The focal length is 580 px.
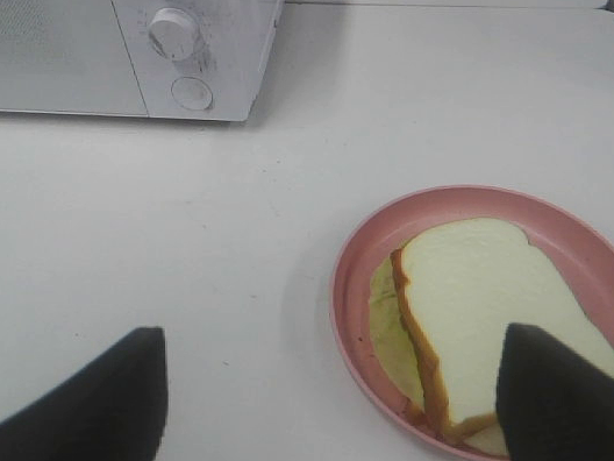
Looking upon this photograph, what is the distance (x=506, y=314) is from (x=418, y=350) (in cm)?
5.7

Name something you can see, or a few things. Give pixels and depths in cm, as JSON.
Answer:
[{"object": "sandwich", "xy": [488, 314], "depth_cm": 34.5}, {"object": "round pink plate", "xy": [361, 250], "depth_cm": 42.2}]

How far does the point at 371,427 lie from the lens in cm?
36.0

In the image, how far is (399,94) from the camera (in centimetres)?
57.5

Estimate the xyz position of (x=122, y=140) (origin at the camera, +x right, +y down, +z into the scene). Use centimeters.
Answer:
(-17.2, -8.4, 55.0)

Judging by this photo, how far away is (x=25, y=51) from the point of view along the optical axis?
50.5 centimetres

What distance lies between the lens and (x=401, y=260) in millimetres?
377

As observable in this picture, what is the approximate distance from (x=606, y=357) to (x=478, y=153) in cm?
23.6

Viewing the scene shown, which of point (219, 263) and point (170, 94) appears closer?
point (219, 263)

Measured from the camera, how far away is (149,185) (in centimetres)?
50.9

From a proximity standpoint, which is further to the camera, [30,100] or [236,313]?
[30,100]

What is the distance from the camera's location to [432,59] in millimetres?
611

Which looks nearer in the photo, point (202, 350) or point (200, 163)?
point (202, 350)

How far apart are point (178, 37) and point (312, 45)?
0.718ft

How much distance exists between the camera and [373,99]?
1.873 feet

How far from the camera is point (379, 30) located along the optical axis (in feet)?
2.14

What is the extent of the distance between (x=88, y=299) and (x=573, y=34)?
564mm

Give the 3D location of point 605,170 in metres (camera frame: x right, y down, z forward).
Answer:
(0.258, -0.052, 0.493)
